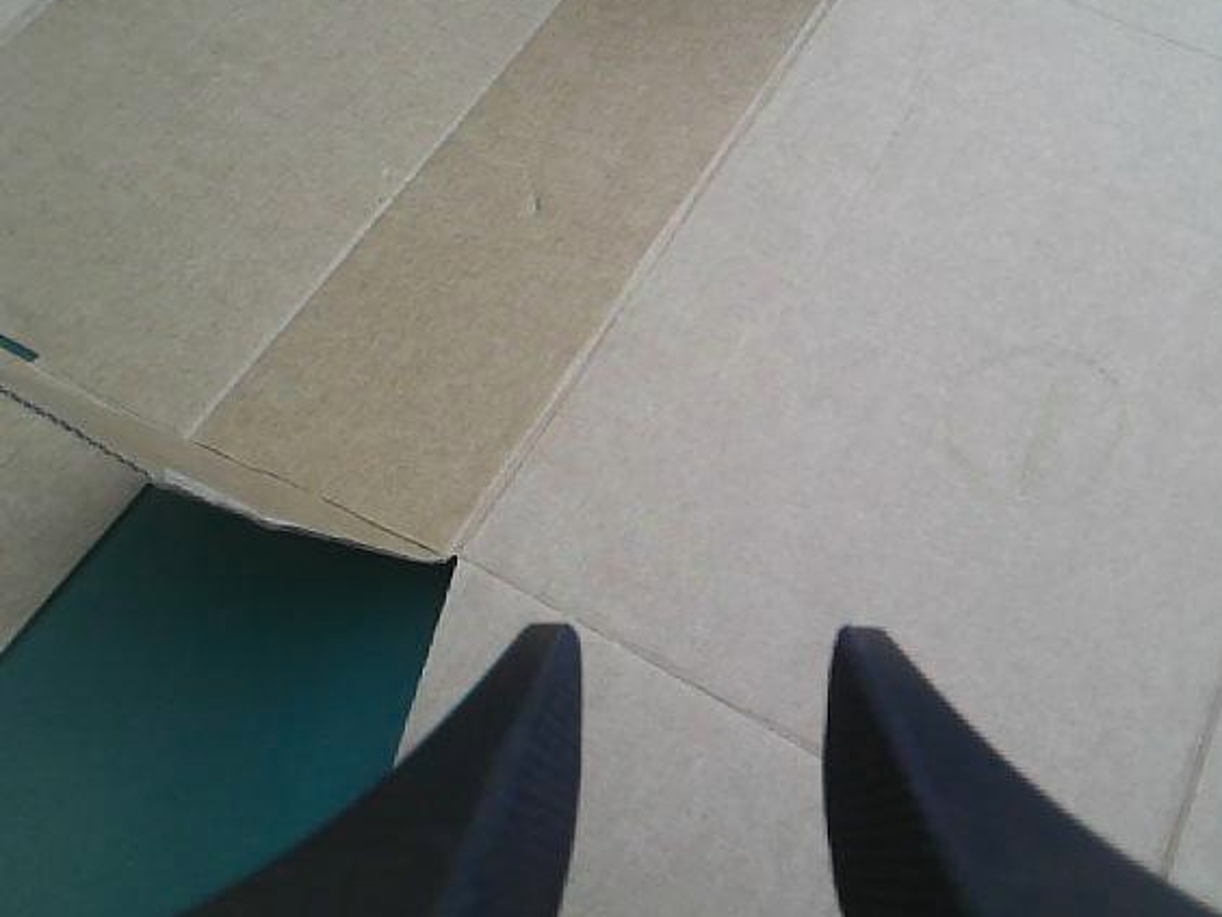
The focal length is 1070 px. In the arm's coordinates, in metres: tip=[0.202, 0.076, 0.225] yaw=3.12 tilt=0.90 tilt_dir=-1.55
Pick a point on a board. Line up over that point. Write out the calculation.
Board: at (867, 276)
Spot straight below the gripper: (716, 882)
Offset right in the picture ≈ 0.045 m
Offset up in the picture ≈ 0.172 m
Picture right, in the arm's axes = (cos(yaw), sin(yaw)) = (cos(3.12), sin(3.12)) = (-1.000, 0.022)
Picture up, in the arm's axes = (-sin(yaw), cos(yaw)) = (-0.022, -1.000)
Move = offset right * picture right + offset up * picture up = 0.045 * (-1.000, 0.022) + 0.172 * (-0.022, -1.000) = (-0.049, -0.171) m
Target = tip + move = (0.202, 0.076) + (-0.049, -0.171) = (0.153, -0.095) m
Length of the move = sqrt((-0.049)^2 + (-0.171)^2) = 0.178 m
Lined up to begin with (within 0.02 m)? 0.178 >= 0.02, so no
